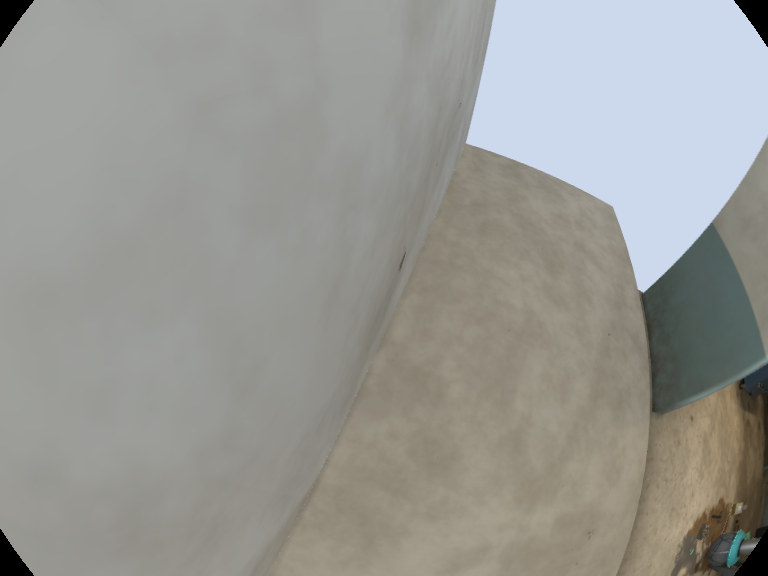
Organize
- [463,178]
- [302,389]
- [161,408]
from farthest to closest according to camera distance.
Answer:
[463,178] > [302,389] > [161,408]

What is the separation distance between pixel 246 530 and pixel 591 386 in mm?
1860

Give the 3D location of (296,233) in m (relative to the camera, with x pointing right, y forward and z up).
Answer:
(-0.102, 0.303, 0.064)

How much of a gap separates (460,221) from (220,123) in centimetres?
203.3

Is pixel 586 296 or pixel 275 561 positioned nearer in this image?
pixel 275 561

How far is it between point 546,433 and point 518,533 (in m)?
0.576

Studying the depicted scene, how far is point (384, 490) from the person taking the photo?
102.0 centimetres

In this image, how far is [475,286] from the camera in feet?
5.494

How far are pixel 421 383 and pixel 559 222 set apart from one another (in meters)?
1.979

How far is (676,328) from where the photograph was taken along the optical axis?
1169mm

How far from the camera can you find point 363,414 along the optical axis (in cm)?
122.6

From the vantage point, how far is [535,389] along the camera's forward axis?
4.281 ft

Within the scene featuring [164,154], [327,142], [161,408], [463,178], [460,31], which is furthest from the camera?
[463,178]

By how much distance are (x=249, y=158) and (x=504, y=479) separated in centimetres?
153.6

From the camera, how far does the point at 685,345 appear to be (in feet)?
3.377

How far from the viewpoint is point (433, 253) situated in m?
1.808

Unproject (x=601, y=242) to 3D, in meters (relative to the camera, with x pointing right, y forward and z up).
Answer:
(2.117, 2.043, 0.443)

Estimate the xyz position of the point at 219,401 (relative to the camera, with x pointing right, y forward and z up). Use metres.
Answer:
(-0.182, 0.245, -0.125)

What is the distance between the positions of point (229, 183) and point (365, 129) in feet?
0.850

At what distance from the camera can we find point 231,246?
0.207 metres

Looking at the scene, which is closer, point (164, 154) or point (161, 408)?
point (164, 154)

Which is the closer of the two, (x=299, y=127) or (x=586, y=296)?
(x=299, y=127)

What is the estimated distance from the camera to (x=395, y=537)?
883 mm
